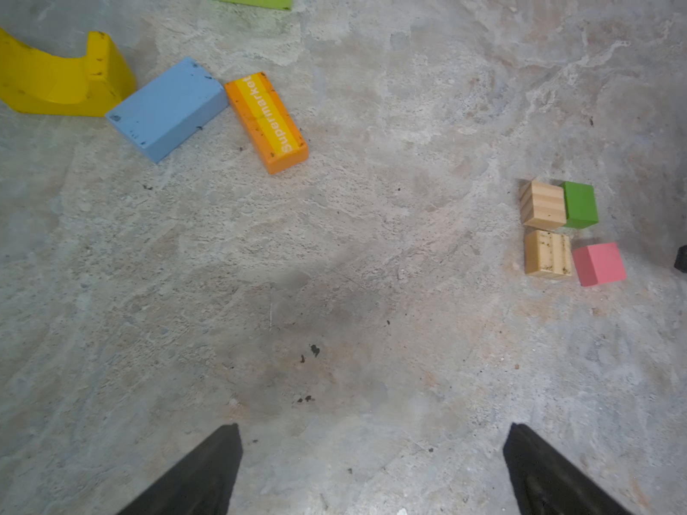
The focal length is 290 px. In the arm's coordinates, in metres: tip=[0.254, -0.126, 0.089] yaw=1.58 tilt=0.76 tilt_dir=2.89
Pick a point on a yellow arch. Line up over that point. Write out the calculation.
Yellow arch: at (41, 75)
Spot straight below the gripper: (336, 403)
Gap right in the image ≈ -0.170 m
Gap up in the image ≈ 0.168 m
Image right, in the arm's axes = (cos(yaw), sin(yaw)) = (cos(1.58), sin(1.58)) = (-0.009, 1.000)
Image up, in the arm's axes = (-sin(yaw), cos(yaw)) = (-1.000, -0.009)
Move = gap right × image right + gap up × image up = -0.170 × (-0.009, 1.000) + 0.168 × (-1.000, -0.009) = (-0.166, -0.172) m
New position = tip + move = (0.254, -0.126) + (-0.166, -0.172) = (0.088, -0.298) m
Distance to move = √((-0.166)² + (-0.172)²) = 0.239 m
Lined up to begin with (within 0.02 m)? 0.239 ≥ 0.02, so no
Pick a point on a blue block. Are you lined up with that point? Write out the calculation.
Blue block: at (167, 109)
Spot straight below the gripper: (336, 403)
Gap right in the image ≈ -0.108 m
Gap up in the image ≈ 0.159 m
Image right, in the arm's axes = (cos(yaw), sin(yaw)) = (cos(1.58), sin(1.58)) = (-0.009, 1.000)
Image up, in the arm's axes = (-sin(yaw), cos(yaw)) = (-1.000, -0.009)
Move = gap right × image right + gap up × image up = -0.108 × (-0.009, 1.000) + 0.159 × (-1.000, -0.009) = (-0.158, -0.109) m
New position = tip + move = (0.254, -0.126) + (-0.158, -0.109) = (0.096, -0.235) m
Distance to move = √((-0.158)² + (-0.109)²) = 0.192 m
Lined up (within 0.02 m)? 0.192 ≥ 0.02, so no
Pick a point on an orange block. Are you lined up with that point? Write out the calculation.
Orange block: at (268, 122)
Spot straight below the gripper: (336, 403)
Gap right in the image ≈ -0.052 m
Gap up in the image ≈ 0.161 m
Image right, in the arm's axes = (cos(yaw), sin(yaw)) = (cos(1.58), sin(1.58)) = (-0.009, 1.000)
Image up, in the arm's axes = (-sin(yaw), cos(yaw)) = (-1.000, -0.009)
Move = gap right × image right + gap up × image up = -0.052 × (-0.009, 1.000) + 0.161 × (-1.000, -0.009) = (-0.161, -0.053) m
New position = tip + move = (0.254, -0.126) + (-0.161, -0.053) = (0.093, -0.179) m
Distance to move = √((-0.161)² + (-0.053)²) = 0.169 m
Lined up (within 0.02 m)? 0.169 ≥ 0.02, so no
